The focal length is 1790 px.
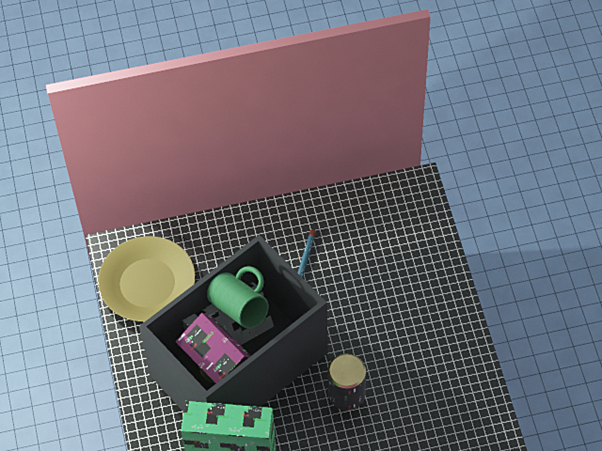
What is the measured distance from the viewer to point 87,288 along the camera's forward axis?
14.703ft

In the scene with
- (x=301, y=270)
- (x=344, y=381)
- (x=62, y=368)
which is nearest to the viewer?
(x=344, y=381)

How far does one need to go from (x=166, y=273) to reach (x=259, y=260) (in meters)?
0.25

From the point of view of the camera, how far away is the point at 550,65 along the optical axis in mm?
4793

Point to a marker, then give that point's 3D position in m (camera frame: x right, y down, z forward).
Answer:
(307, 253), at (0.013, 0.058, 3.711)

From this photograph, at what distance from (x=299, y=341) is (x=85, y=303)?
113.7 centimetres

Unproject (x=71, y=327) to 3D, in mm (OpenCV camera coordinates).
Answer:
(-566, 252, 4428)

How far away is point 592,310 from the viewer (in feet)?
14.50

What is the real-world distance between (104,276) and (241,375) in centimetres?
46.6

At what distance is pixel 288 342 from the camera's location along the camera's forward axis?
3.42 metres

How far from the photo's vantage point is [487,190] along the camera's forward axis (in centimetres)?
460.1

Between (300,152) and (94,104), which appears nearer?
(94,104)

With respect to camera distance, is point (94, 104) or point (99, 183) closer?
point (94, 104)

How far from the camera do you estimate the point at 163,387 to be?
3.56 metres

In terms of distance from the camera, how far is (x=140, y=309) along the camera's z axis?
144.06 inches

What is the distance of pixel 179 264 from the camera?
3705 mm

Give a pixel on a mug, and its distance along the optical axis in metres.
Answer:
[239,298], 3.397 metres

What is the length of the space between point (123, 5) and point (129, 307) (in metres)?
1.49

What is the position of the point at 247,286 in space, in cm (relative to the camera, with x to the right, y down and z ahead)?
(-10.2, 11.6, 343.5)
